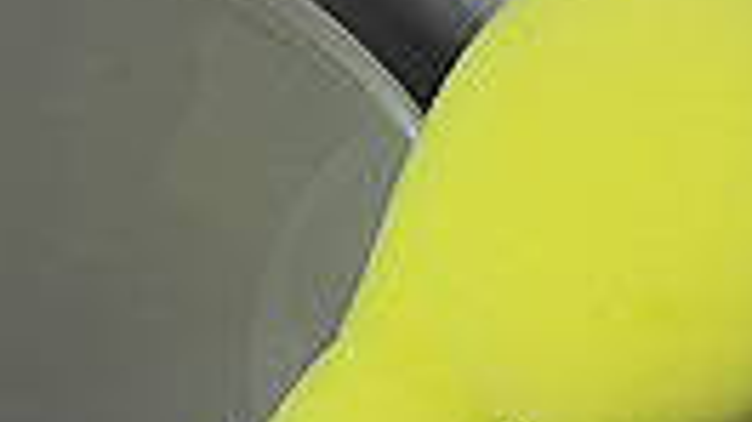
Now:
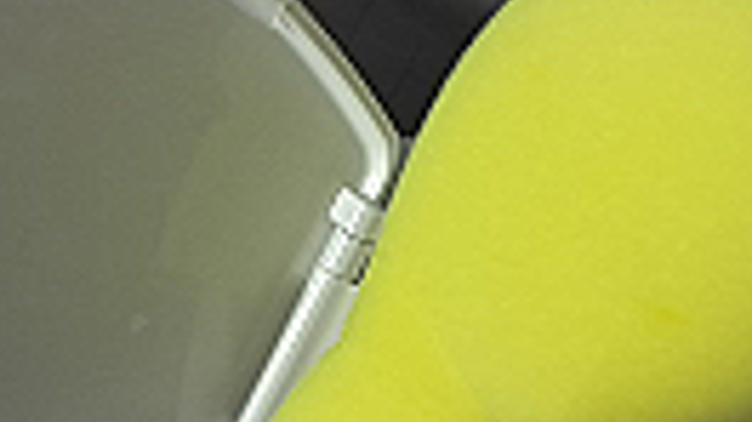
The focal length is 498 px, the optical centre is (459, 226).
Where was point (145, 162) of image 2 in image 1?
[313, 204]
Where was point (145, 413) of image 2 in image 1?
[280, 370]
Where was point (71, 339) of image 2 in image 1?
[250, 313]
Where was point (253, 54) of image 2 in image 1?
[386, 141]
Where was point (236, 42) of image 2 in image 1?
[377, 134]
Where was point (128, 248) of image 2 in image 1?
[293, 257]
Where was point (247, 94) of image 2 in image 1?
[378, 165]
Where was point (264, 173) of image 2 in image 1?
[379, 215]
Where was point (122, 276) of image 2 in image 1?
[286, 275]
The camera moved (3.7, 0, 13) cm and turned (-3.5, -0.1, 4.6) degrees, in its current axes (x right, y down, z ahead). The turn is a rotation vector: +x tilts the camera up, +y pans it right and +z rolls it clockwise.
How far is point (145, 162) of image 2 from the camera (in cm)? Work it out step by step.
In image 1: (313, 204)
Lens distortion: small
Corrected for the turn = (313, 204) rotated by (3.5, 0.1, -4.6) degrees = (311, 185)
Disparity in x = 311 - 145 = 166 px
Pixels from centre = 311 - 459 = -148 px
Depth = (focal length * move right - pixels from centre * move ahead) / disparity = (498 * 3.7 - (-148) * 13) / 166 = (1842.6 - (-1924)) / 166 = 3766.6 / 166 = 22.7 cm
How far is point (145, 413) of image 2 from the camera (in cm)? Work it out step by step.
In image 1: (280, 370)
Lens distortion: small
Corrected for the turn = (280, 370) rotated by (3.5, 0.1, -4.6) degrees = (295, 351)
Disparity in x = 295 - 145 = 150 px
Pixels from centre = 295 - 459 = -164 px
Depth = (focal length * move right - pixels from centre * move ahead) / disparity = (498 * 3.7 - (-164) * 13) / 150 = (1842.6 - (-2132)) / 150 = 3974.6 / 150 = 26.5 cm
